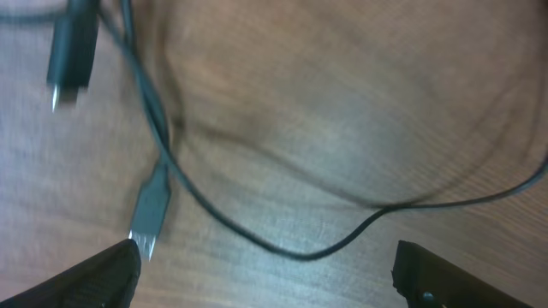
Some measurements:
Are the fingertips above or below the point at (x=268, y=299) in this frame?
Above.
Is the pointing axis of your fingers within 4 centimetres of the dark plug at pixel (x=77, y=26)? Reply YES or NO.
NO.
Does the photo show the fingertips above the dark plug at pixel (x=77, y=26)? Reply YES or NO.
NO.
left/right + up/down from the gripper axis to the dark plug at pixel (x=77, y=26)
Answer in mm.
Left 60 millimetres, up 72 millimetres.
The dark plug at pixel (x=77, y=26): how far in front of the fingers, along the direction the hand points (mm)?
Approx. 22 millimetres.
